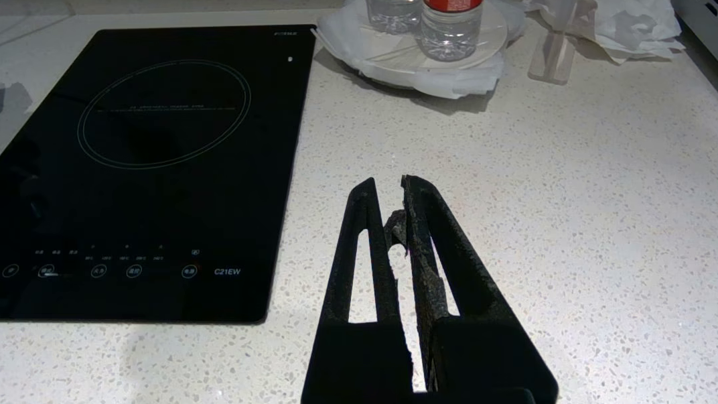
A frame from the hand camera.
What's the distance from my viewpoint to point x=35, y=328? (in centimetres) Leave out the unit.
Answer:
32.4
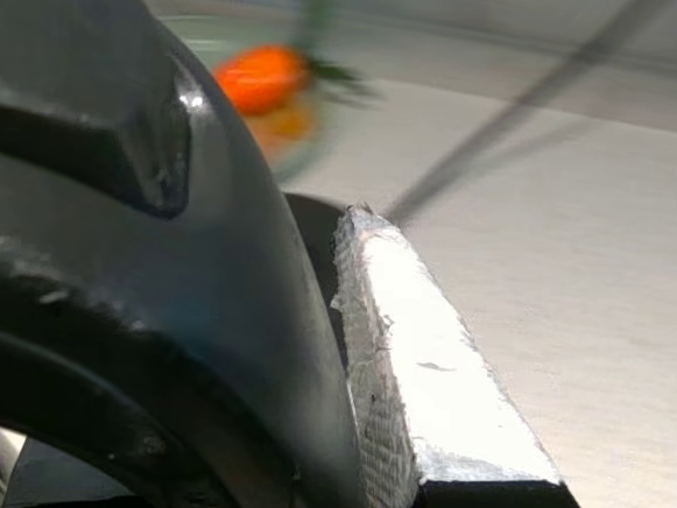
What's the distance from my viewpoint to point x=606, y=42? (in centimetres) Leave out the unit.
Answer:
55.8
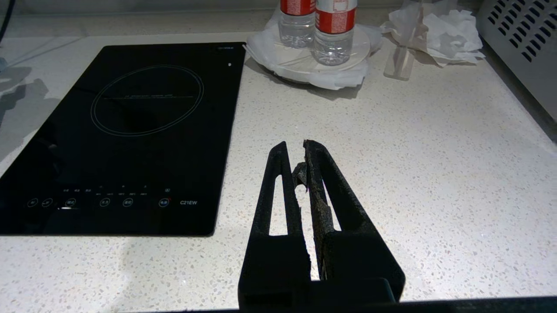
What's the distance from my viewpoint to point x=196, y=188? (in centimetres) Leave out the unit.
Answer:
35.4
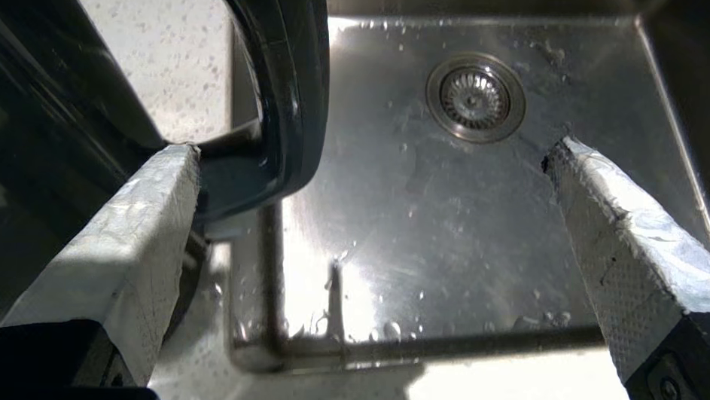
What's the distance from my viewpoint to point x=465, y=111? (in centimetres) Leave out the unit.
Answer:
57.0
